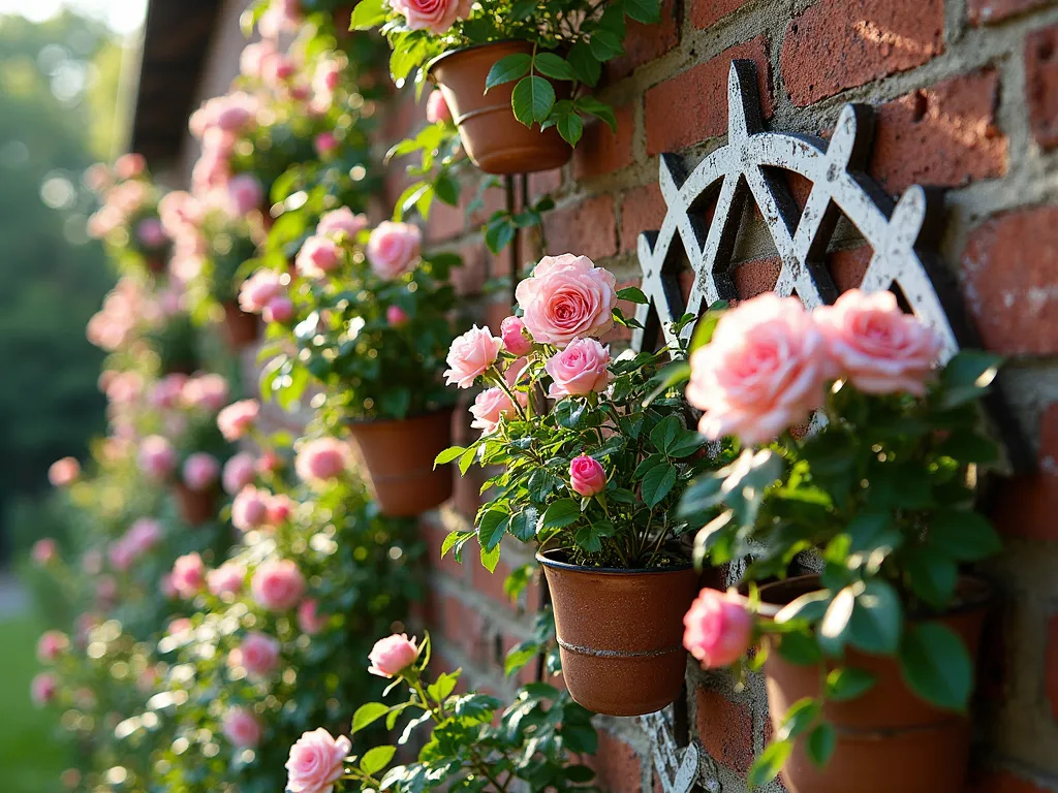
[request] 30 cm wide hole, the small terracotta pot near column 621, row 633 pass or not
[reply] yes
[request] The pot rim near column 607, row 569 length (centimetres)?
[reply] 12.4 cm
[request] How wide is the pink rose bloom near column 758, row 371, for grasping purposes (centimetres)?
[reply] 9.5 cm
